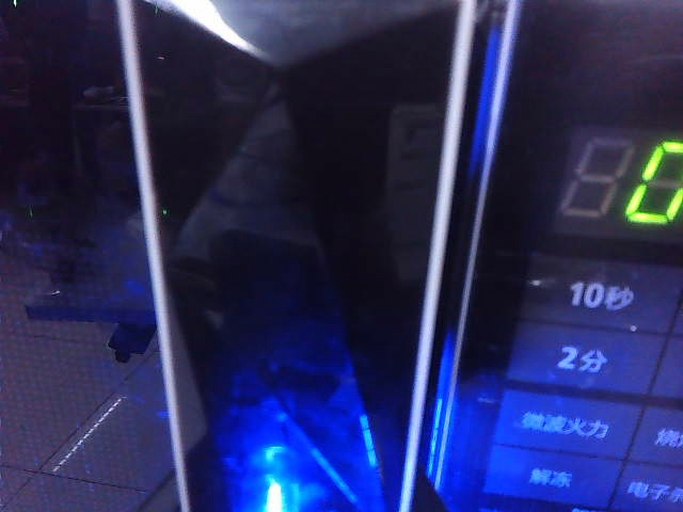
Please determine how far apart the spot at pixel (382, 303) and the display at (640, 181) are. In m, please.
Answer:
0.056 m
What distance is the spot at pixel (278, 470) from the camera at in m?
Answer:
0.071 m
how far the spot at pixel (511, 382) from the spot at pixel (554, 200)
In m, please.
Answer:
0.039 m
